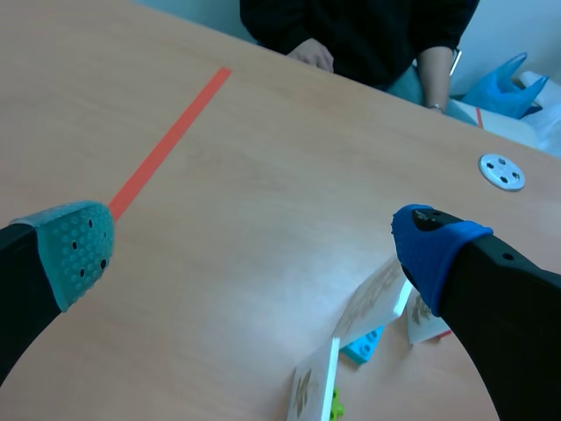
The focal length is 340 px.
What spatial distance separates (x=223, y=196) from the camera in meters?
0.413

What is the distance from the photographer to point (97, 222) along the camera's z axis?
0.099 m

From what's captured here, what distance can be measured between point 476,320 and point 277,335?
0.910ft

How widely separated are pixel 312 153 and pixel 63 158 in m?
0.311

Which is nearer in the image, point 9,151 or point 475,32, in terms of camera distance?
point 9,151

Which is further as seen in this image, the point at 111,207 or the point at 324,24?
the point at 324,24

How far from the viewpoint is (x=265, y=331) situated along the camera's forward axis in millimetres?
333

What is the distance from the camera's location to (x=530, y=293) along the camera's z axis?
0.065 metres

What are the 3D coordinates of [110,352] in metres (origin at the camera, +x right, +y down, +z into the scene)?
(-0.154, 0.126, 0.297)

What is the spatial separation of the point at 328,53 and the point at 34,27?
1.809 feet

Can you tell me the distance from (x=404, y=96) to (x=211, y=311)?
2.584 feet

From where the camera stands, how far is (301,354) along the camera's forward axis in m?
0.328

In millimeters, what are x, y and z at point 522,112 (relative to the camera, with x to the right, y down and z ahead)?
(1132, -460, 1619)

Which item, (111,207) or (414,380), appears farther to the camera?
(111,207)

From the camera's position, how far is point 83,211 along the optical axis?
0.306ft

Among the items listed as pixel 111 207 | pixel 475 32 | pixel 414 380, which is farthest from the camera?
pixel 475 32

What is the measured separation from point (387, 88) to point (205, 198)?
67.7cm

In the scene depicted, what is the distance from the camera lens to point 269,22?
0.756 meters

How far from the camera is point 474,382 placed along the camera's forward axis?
34.4cm

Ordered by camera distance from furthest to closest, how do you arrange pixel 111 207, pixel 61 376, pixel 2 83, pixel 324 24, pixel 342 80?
pixel 324 24 > pixel 342 80 > pixel 2 83 > pixel 111 207 > pixel 61 376

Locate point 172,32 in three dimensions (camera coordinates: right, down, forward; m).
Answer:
(-0.195, -0.302, 0.581)

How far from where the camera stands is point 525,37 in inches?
60.11

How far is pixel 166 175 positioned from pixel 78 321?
0.183 meters
